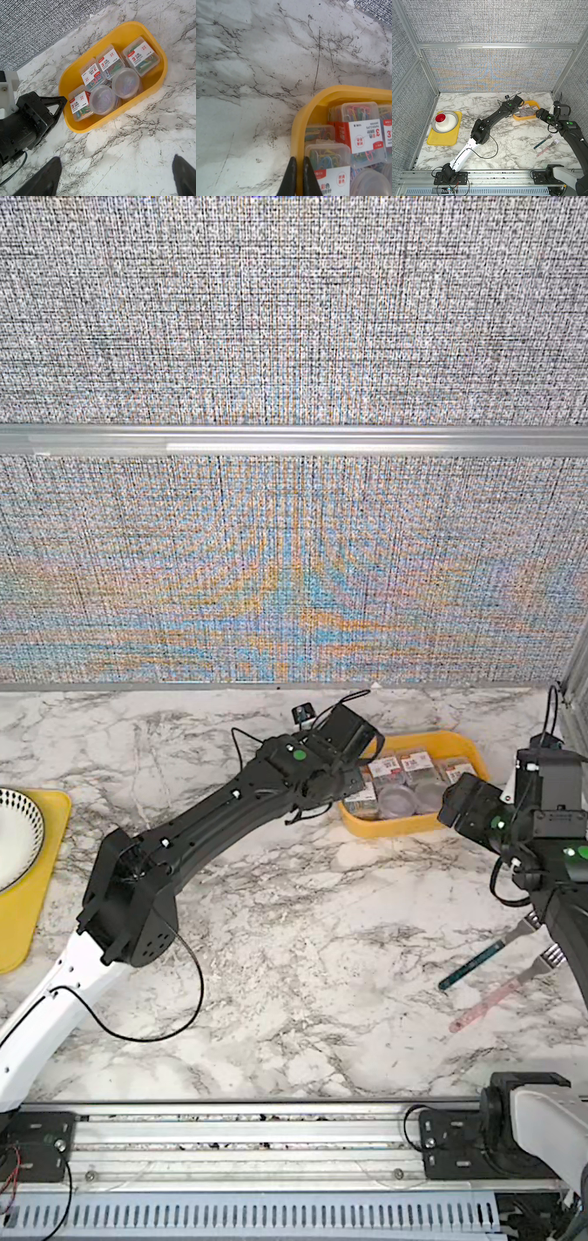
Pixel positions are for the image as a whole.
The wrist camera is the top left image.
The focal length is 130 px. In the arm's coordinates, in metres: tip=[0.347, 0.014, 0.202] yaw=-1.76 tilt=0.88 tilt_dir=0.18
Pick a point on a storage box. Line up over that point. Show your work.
Storage box: at (89, 128)
Going straight down, the gripper lands at: (156, 150)
Gap right in the picture ≈ -0.124 m
Gap up in the picture ≈ 0.038 m
Picture right, in the arm's axes = (cos(yaw), sin(yaw)) = (cos(-1.76), sin(-1.76)) = (-0.188, -0.982)
Picture up, in the arm's axes = (-sin(yaw), cos(yaw)) = (0.982, -0.188)
Move = gap right × picture right + gap up × picture up = -0.124 × (-0.188, -0.982) + 0.038 × (0.982, -0.188) = (0.061, 0.115) m
Target = tip + move = (0.347, 0.014) + (0.061, 0.115) = (0.408, 0.129) m
Length of the move = √(0.061² + 0.115²) = 0.130 m
Lined up already (within 0.02 m)? 0.130 ≥ 0.02, so no
